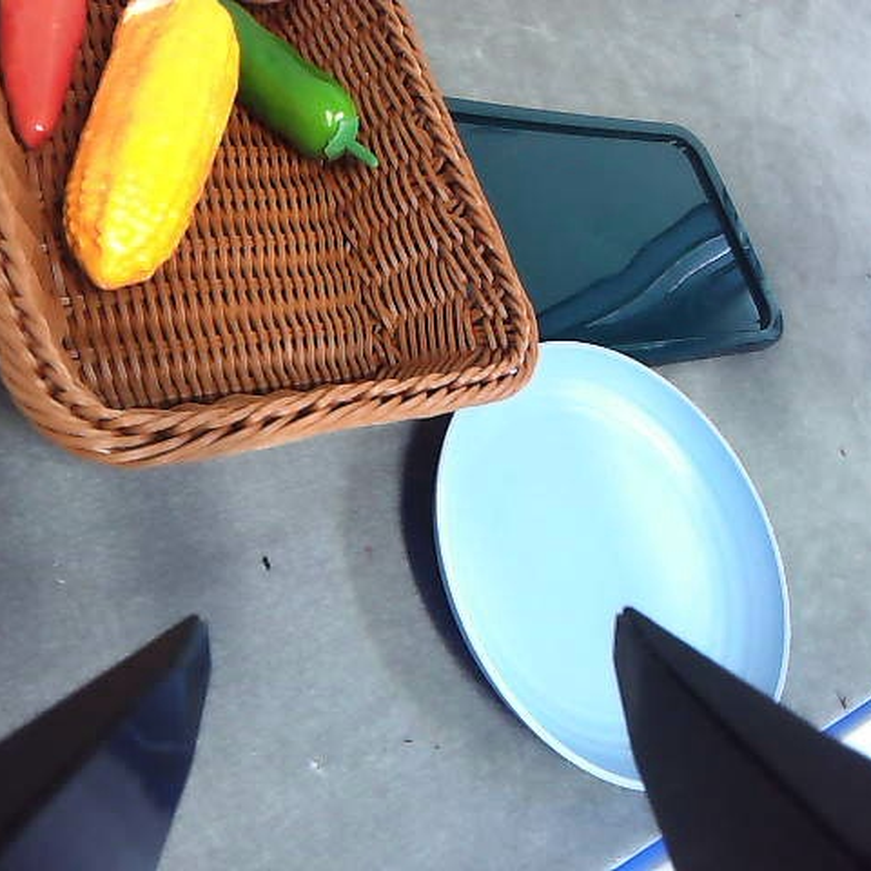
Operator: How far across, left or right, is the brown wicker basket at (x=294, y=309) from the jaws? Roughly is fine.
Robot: 51 mm left
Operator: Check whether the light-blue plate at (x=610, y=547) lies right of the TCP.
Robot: yes
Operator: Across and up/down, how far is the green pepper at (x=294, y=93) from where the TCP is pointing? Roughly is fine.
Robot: 52 mm left, 85 mm up
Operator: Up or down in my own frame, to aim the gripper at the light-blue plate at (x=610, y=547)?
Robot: down
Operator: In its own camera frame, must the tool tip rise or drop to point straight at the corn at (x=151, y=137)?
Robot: up
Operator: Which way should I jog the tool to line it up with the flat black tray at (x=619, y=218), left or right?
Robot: right
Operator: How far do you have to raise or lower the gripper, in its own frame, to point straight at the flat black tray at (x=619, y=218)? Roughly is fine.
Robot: 20 mm up
